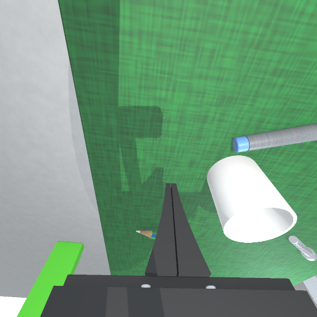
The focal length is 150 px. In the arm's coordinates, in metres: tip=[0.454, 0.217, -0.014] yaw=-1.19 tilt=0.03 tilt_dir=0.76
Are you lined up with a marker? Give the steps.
Marker: pixel (276, 138)
Going straight down, the gripper lands at: (168, 148)
Error right in the image: about 0.119 m
Error up in the image: about 0.025 m
Image right, in the arm's axes = (cos(yaw), sin(yaw)) = (cos(-1.19), sin(-1.19)) = (0.372, -0.928)
Image up, in the arm's axes = (-sin(yaw), cos(yaw)) = (0.928, 0.372)
Move = error right * image right + error up * image up = 0.119 * (0.372, -0.928) + 0.025 * (0.928, 0.372) = (0.067, -0.101) m
New position = tip + move = (0.454, 0.217) + (0.067, -0.101) = (0.521, 0.116) m
Distance to move = sqrt(0.067^2 + (-0.101)^2) = 0.121 m
Lined up (within 0.02 m)? 0.121 >= 0.02, so no
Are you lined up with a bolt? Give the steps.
Bolt: pixel (303, 248)
Going straight down, the gripper lands at: (168, 148)
Error right in the image: about 0.289 m
Error up in the image: about -0.233 m
Image right, in the arm's axes = (cos(yaw), sin(yaw)) = (cos(-1.19), sin(-1.19)) = (0.372, -0.928)
Image up, in the arm's axes = (-sin(yaw), cos(yaw)) = (0.928, 0.372)
Move = error right * image right + error up * image up = 0.289 * (0.372, -0.928) + (-0.233) * (0.928, 0.372) = (-0.109, -0.355) m
New position = tip + move = (0.454, 0.217) + (-0.109, -0.355) = (0.345, -0.138) m
Distance to move = sqrt((-0.109)^2 + (-0.355)^2) = 0.371 m
Lined up (within 0.02 m)? 0.371 >= 0.02, so no
